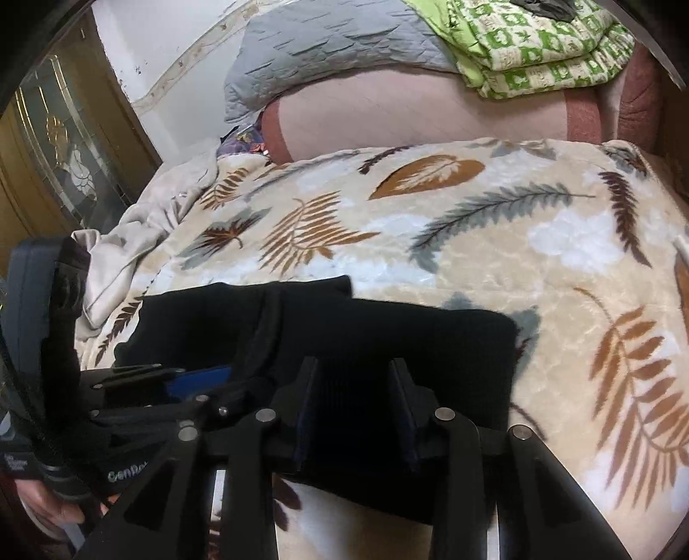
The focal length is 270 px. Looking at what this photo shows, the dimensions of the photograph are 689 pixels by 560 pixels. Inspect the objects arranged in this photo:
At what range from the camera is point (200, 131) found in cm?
88.6

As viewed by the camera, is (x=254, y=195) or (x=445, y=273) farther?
(x=254, y=195)

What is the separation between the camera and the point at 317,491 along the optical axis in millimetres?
130

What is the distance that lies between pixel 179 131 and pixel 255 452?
1445mm

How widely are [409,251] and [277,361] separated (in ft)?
0.485

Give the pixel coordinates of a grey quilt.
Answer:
[327,47]

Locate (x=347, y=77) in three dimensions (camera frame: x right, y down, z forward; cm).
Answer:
(-0.8, -45.7, 41.2)

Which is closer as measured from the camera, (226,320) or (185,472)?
(185,472)

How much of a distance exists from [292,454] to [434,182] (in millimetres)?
327

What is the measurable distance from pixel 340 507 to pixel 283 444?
97mm

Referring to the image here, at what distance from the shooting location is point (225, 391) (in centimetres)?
12.6

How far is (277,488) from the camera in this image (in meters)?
0.135

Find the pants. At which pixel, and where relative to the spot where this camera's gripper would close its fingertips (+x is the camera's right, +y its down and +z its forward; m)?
(430, 340), offset (0.042, -0.013, 0.009)

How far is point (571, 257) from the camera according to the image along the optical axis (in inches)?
6.46

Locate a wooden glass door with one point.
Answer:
(56, 159)

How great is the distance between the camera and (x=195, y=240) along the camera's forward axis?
1.291 ft

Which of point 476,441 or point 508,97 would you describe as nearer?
point 476,441

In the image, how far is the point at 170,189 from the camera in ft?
2.130

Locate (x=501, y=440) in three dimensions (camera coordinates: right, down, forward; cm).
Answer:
(4.9, 4.7, 6.8)

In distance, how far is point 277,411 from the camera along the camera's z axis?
8.1 centimetres
